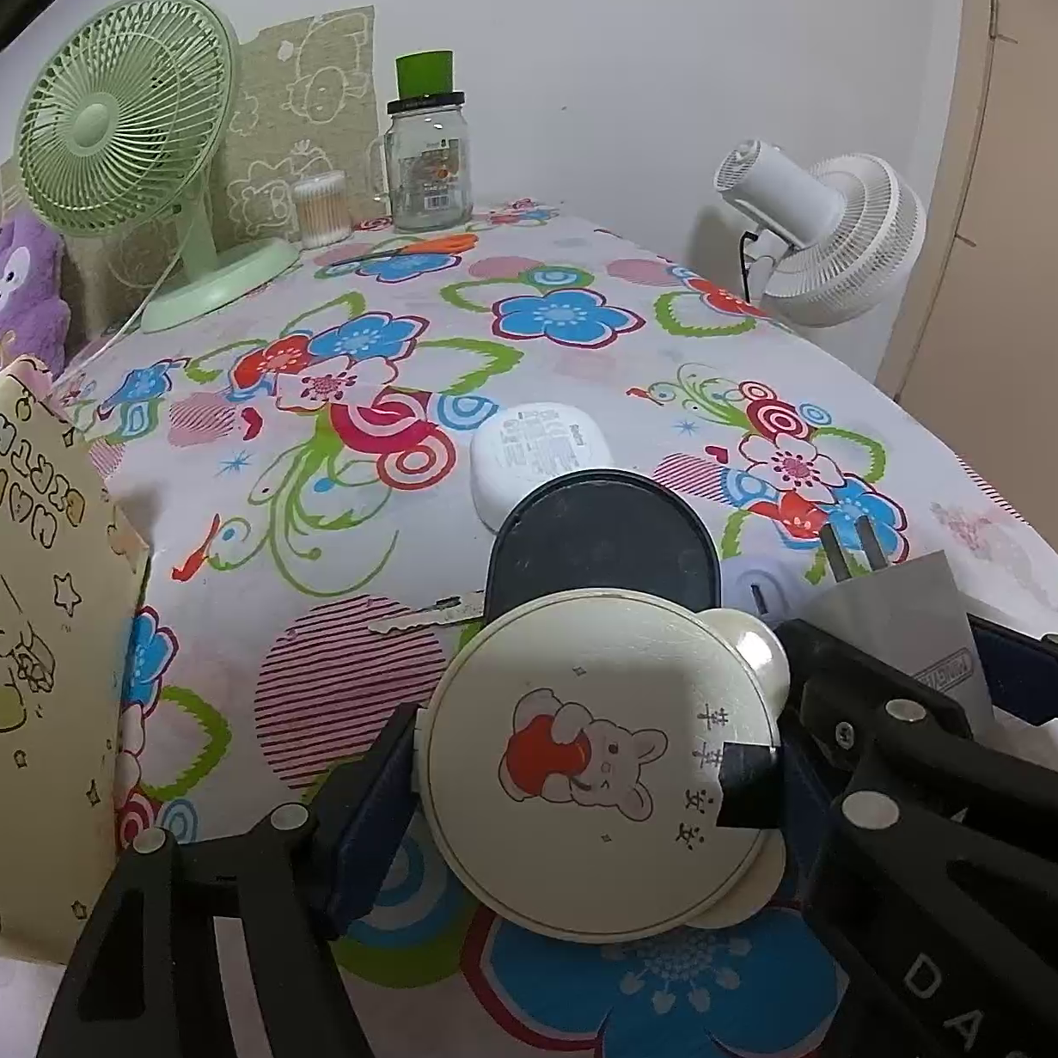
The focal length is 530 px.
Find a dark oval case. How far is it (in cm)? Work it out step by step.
Pixel: (600, 540)
Endpoints: (491, 548), (710, 536)
Apparent size = sqrt((710 - 491)^2 + (548 - 536)^2) = 219 px
True size ≈ 5.4 cm
Depth = focal length * true size / apparent size = 530 * 5.4 / 219 = 13.1 cm
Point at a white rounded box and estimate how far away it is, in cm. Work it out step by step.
Pixel: (531, 456)
Endpoints: (470, 483), (594, 420)
Apparent size = sqrt((594 - 470)^2 + (483 - 420)^2) = 139 px
True size ≈ 4.5 cm
Depth = focal length * true size / apparent size = 530 * 4.5 / 139 = 17.2 cm
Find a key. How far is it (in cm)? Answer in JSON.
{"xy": [425, 615], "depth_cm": 14.2}
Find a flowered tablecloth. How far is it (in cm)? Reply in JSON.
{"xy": [345, 487], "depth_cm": 17.5}
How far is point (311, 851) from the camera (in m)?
0.066
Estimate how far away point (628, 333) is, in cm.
25.4
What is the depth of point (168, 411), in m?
0.216
